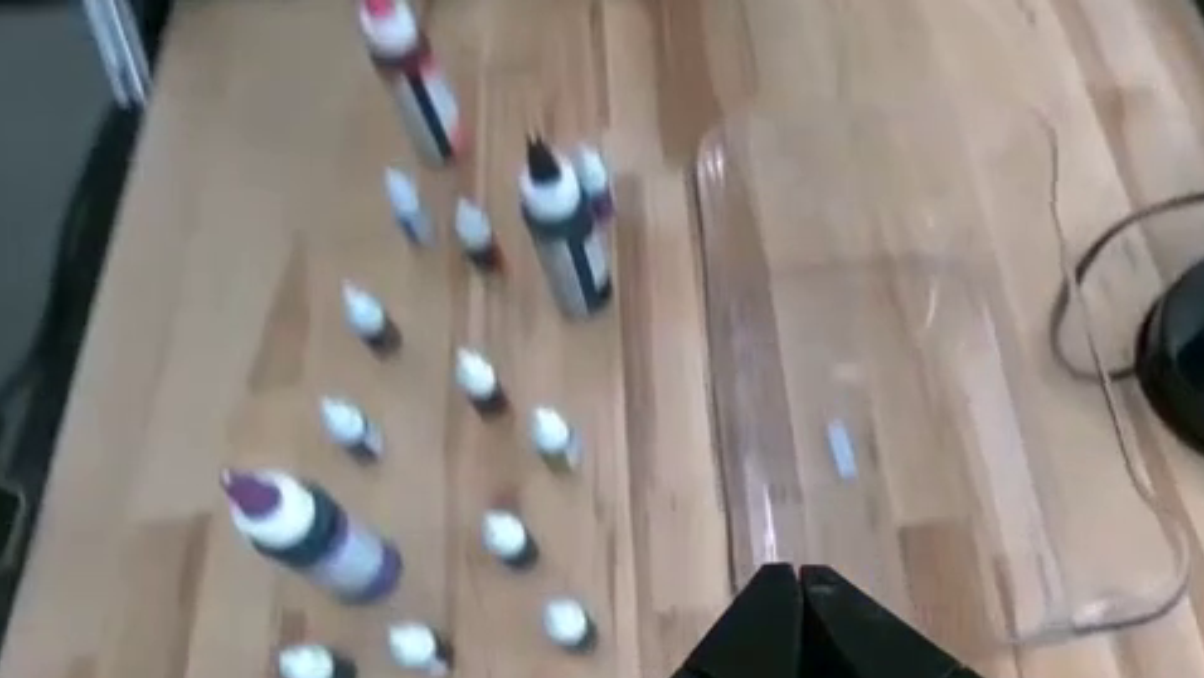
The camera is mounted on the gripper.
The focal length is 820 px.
The estimated depth of the taller purple-tipped bottle @ x=290, y=517 from the camera is 13 in.
